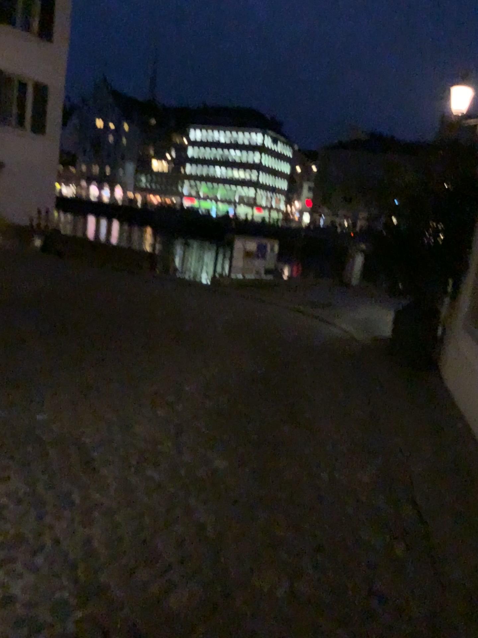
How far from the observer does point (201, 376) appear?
4898 millimetres

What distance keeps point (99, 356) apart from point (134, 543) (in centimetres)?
298

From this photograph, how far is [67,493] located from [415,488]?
2.00 metres

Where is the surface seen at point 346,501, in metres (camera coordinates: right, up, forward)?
(0.59, -1.02, 2.89)

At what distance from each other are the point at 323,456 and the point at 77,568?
73.6 inches

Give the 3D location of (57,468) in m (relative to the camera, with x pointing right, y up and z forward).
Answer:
(-0.93, -0.80, 2.73)

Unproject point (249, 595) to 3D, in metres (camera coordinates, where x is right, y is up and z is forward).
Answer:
(0.04, -1.06, 1.99)

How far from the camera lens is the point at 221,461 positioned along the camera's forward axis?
3.13 meters

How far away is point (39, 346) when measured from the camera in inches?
196

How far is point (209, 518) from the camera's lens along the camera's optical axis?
248 cm

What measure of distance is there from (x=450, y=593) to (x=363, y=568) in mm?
363

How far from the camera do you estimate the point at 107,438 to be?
10.5 feet

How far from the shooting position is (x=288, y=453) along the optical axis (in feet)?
11.2

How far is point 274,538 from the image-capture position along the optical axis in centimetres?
241

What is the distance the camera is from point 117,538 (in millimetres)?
2215

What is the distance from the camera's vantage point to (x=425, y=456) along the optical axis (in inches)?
147

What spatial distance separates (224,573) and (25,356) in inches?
123
